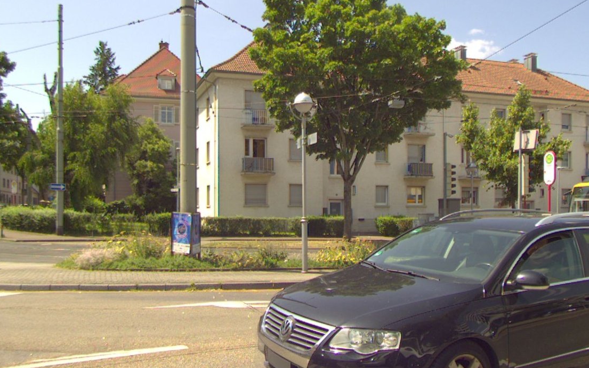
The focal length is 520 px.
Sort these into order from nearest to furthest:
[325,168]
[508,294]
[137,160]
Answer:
[508,294]
[325,168]
[137,160]

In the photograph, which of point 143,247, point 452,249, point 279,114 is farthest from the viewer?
point 279,114

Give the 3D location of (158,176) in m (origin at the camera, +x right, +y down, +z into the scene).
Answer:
(-11.85, -0.60, 44.85)

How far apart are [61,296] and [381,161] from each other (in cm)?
3117

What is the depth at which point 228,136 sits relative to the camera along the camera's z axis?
110 ft

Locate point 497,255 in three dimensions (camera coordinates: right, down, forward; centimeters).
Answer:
(156, 54, 415)

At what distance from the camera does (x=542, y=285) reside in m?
3.80

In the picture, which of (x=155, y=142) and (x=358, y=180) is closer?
(x=358, y=180)

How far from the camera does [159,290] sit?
886 cm

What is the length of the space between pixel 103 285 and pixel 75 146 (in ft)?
72.8

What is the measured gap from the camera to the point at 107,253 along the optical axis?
11089mm

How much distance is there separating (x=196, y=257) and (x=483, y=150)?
1995cm

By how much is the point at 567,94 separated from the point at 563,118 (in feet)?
6.17

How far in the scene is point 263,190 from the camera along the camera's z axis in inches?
1352

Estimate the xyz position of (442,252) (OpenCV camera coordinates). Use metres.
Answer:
(1.58, 0.71, 5.70)

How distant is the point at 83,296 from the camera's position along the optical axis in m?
8.24

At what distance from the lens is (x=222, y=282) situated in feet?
31.7

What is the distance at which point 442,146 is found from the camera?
3931cm

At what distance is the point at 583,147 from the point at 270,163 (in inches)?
1067

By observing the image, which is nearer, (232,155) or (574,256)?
(574,256)

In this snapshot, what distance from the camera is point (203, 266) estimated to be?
36.1 feet

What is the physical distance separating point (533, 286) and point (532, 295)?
0.15 metres

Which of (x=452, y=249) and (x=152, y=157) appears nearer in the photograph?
(x=452, y=249)
